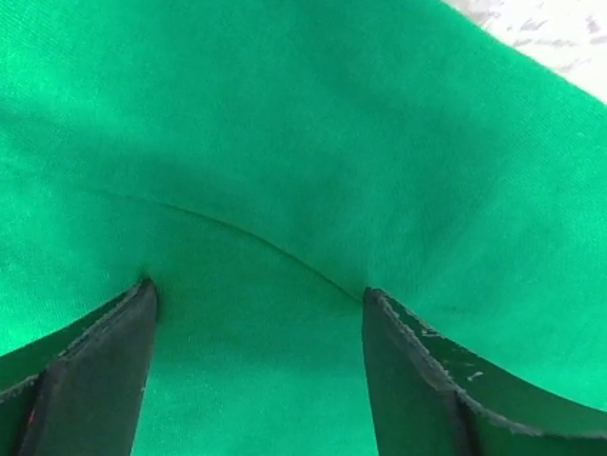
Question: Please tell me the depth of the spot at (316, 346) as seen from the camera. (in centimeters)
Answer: 16.4 centimeters

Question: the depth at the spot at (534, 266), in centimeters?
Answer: 16.3 centimeters

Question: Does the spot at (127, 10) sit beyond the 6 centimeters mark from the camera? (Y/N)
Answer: Y

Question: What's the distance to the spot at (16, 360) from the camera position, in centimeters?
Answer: 9.0 centimeters

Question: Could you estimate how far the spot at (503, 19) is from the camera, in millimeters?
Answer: 134 millimeters

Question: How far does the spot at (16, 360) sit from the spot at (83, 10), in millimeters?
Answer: 73 millimeters

